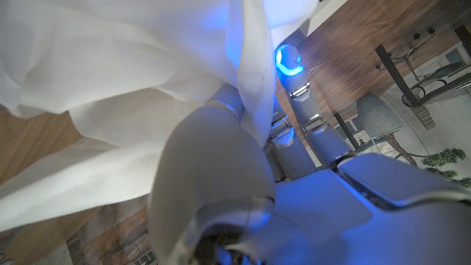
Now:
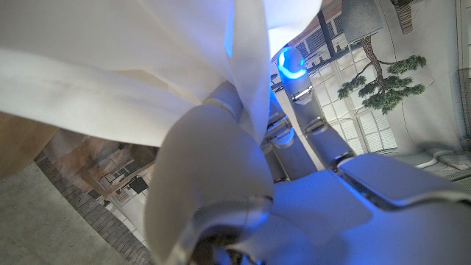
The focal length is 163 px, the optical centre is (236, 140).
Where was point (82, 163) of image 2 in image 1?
[108, 247]
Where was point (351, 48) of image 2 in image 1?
[375, 142]
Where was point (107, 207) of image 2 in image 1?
out of view
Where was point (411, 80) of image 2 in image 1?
[454, 173]
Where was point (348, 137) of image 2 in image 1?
hidden
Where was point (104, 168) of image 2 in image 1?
[128, 254]
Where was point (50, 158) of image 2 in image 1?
[81, 241]
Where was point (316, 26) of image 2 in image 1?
[336, 125]
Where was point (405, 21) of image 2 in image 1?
[425, 118]
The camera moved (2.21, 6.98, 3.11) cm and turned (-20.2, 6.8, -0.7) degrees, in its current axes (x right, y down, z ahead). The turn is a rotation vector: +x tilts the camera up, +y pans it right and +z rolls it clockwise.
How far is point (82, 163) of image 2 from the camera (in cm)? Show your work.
Match in image 1: (108, 247)
Lens distortion: small, but non-square pixels can throw off triangulation
Depth by eye ≈ 70.7 cm
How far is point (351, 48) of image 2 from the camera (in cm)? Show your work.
Match in image 1: (375, 142)
Lens distortion: small, but non-square pixels can throw off triangulation
Depth by eye ≈ 42.9 cm
